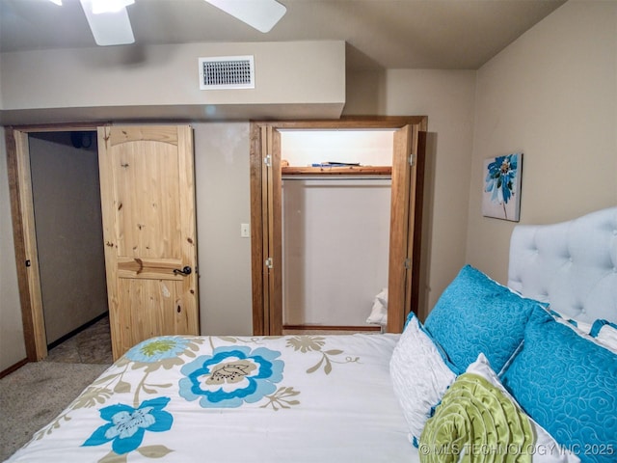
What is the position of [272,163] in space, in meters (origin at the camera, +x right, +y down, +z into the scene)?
(-0.28, -0.53, 2.36)

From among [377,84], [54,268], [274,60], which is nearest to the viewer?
[274,60]

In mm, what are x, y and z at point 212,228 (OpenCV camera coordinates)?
(-776, -27, 2455)

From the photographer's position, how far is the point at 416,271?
97.0 inches

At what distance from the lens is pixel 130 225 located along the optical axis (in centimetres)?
238

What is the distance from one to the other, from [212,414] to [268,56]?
1932mm

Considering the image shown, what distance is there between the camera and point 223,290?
2.50m

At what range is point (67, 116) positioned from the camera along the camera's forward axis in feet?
7.32

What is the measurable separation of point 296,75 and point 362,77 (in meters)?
0.69

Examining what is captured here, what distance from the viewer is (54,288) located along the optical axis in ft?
9.77

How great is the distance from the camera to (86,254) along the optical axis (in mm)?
3436

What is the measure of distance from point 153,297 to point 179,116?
1425 millimetres

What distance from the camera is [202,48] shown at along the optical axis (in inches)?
75.2

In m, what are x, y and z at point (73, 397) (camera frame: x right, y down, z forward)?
(-1.71, 1.21, 2.21)

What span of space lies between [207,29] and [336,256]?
2.29 m

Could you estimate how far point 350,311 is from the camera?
11.0 ft

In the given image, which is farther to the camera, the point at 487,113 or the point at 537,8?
the point at 487,113

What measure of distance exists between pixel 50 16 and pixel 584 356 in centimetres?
264

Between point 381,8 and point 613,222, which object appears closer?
point 613,222

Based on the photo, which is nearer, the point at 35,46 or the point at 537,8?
the point at 537,8

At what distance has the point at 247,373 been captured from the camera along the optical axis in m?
1.36

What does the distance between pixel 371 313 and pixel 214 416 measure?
2279mm

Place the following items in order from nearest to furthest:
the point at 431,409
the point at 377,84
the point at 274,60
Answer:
the point at 431,409 → the point at 274,60 → the point at 377,84
